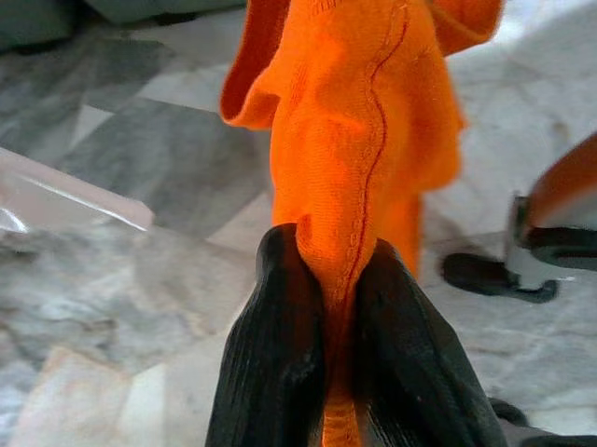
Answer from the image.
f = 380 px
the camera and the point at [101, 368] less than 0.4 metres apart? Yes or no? No.
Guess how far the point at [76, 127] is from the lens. Around 0.967 metres.
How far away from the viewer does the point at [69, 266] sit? Around 0.862 metres.
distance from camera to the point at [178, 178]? Around 0.879 metres.
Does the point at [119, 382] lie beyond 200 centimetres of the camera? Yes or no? No.
